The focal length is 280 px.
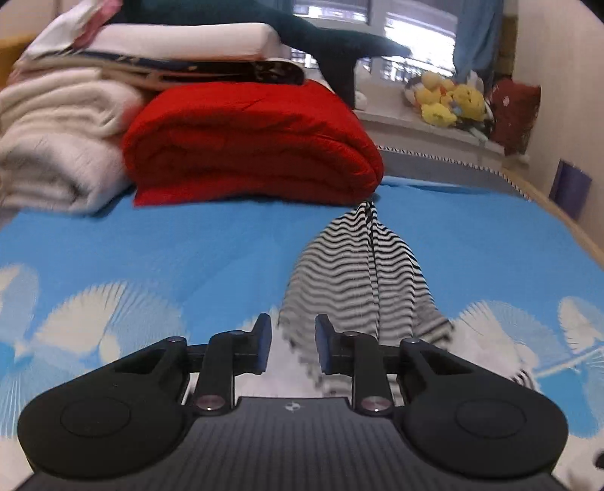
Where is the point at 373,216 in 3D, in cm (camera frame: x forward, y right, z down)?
(51.8, 13.5, -5.5)

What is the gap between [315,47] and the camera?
578mm

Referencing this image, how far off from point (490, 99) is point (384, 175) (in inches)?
38.41

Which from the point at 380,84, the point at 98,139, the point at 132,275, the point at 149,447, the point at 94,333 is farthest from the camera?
the point at 380,84

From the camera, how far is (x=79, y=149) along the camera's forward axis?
45.6 centimetres

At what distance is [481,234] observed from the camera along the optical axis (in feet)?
1.949

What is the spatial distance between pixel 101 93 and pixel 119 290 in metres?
0.452

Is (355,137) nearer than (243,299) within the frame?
No

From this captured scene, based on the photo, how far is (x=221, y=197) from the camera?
60.6cm

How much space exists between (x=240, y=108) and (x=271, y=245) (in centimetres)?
25.5

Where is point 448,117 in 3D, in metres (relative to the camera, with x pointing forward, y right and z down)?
(0.966, 0.608, -0.534)

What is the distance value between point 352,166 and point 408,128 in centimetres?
61.8

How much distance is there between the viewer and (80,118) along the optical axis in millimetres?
457

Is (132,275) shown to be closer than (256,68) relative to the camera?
Yes

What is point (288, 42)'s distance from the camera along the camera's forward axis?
0.585 metres

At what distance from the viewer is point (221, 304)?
37.1 cm

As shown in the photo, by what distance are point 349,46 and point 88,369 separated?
0.805 metres

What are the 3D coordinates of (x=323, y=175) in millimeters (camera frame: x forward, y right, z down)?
(569, 45, -144)

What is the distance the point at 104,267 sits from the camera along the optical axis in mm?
401

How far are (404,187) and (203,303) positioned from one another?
0.629 m

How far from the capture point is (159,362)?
0.072 m

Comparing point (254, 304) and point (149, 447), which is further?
point (254, 304)

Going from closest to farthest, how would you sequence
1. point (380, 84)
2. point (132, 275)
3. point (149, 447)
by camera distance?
point (149, 447) < point (132, 275) < point (380, 84)
